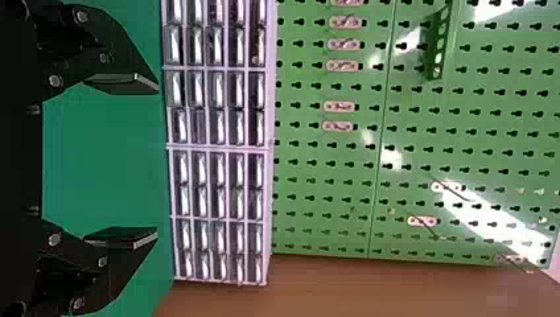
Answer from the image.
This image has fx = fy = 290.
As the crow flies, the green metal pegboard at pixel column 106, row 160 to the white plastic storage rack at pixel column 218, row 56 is 31.2 centimeters.
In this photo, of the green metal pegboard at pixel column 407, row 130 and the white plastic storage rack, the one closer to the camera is the white plastic storage rack.
